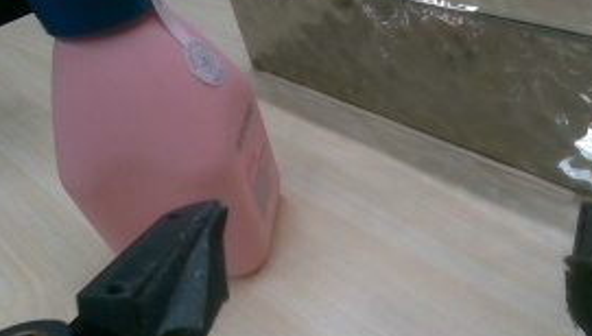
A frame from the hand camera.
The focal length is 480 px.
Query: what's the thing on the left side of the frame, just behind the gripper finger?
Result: a pink bottle
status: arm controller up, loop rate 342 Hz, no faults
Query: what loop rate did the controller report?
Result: 342 Hz
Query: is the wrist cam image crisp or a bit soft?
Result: a bit soft
Query: need distance the pink bottle @ (160, 147) to point (261, 147)
Answer in m.
Result: ~0.054 meters.
Query: Which is closer to the camera if you compare the point @ (479, 73) and point (337, 175)?
Result: The point @ (479, 73).
Query: Report the depth value at the pink bottle @ (160, 147). Answer in m.
Result: ~0.166 meters.
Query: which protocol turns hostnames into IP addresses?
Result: DNS
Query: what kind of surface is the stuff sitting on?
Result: It's a light surface with a wood-grain look.
